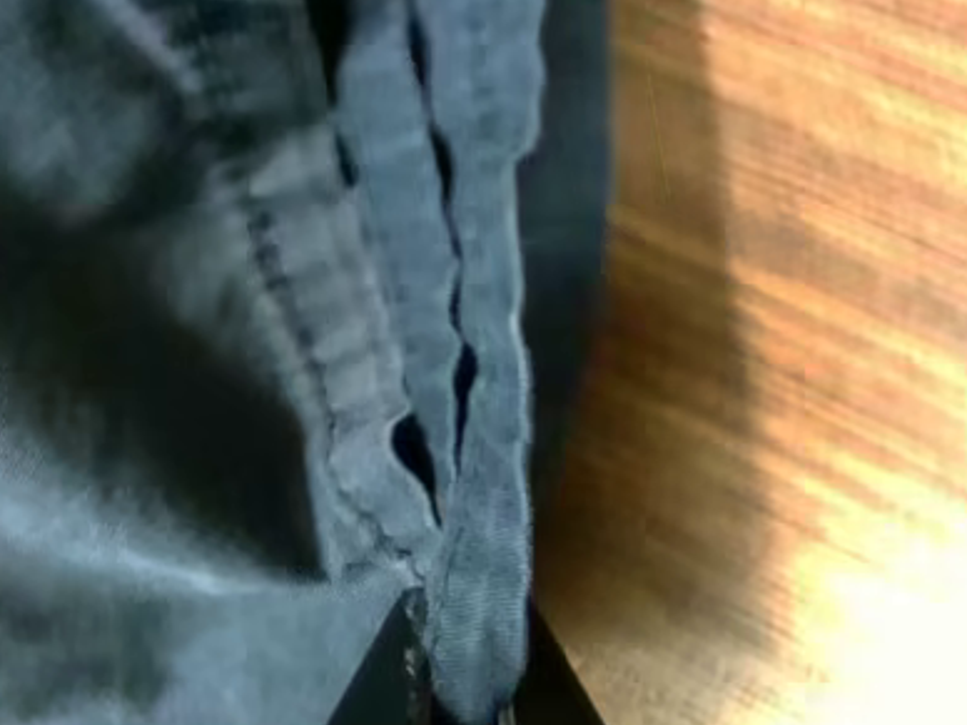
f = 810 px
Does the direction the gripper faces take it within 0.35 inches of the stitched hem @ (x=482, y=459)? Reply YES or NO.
NO.
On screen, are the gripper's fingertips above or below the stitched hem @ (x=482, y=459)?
Below.
